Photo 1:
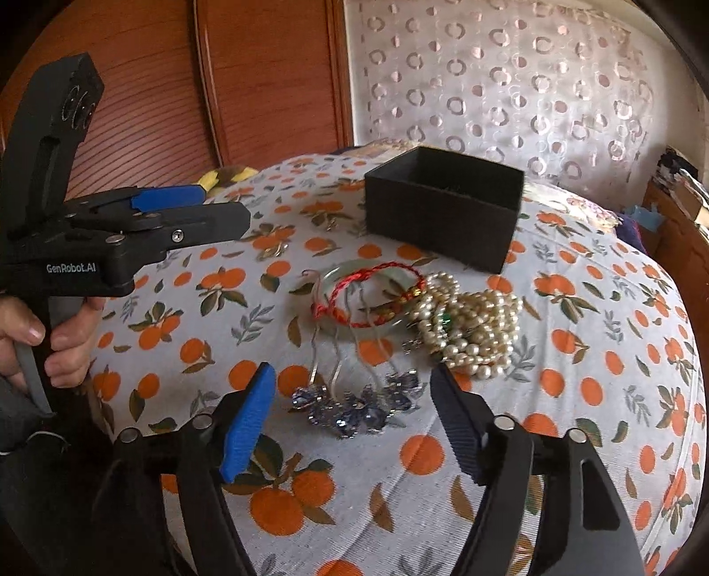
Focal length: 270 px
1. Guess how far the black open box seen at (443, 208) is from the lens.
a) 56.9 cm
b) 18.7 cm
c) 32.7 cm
b
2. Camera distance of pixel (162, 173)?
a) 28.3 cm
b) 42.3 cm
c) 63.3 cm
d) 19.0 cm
c
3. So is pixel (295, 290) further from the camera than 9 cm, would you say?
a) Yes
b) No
a
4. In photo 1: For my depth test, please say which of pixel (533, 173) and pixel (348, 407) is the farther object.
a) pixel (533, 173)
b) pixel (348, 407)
a
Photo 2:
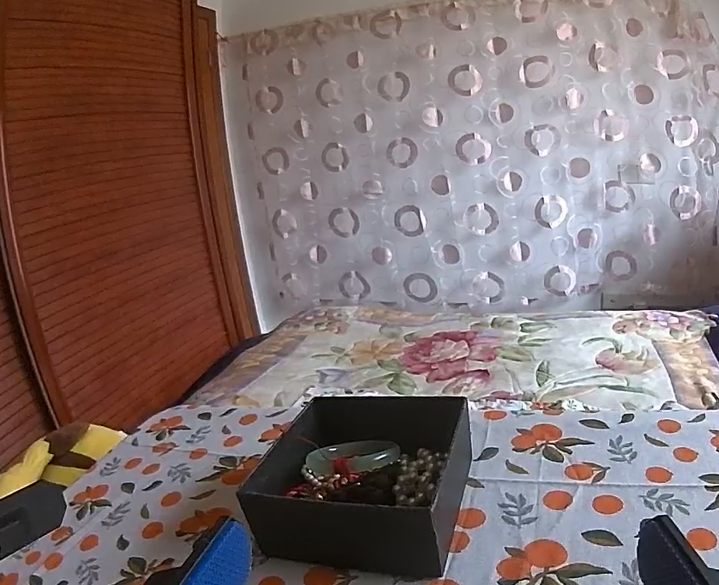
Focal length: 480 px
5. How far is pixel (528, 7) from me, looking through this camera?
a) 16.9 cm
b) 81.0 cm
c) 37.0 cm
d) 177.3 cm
d
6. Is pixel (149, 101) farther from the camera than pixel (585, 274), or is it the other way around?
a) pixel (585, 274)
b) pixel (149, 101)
a
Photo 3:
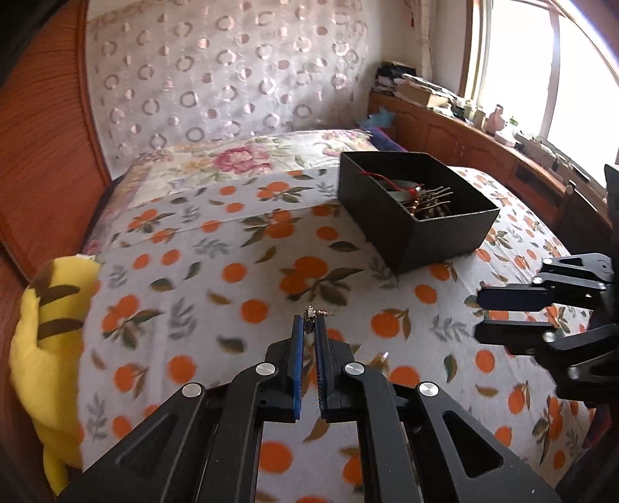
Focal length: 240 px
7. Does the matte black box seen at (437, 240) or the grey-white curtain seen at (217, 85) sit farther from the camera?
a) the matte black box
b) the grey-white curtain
b
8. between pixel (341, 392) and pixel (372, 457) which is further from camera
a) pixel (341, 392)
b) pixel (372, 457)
a
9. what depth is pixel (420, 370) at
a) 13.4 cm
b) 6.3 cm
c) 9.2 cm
a
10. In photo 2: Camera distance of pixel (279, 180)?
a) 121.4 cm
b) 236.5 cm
b
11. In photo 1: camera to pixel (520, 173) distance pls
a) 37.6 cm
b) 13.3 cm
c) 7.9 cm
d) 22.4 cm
d
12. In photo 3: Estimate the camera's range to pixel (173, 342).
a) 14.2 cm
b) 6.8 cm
a
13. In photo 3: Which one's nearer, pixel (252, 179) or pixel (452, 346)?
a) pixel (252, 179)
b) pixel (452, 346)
b
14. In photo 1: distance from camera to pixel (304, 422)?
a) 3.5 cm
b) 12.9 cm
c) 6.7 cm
b
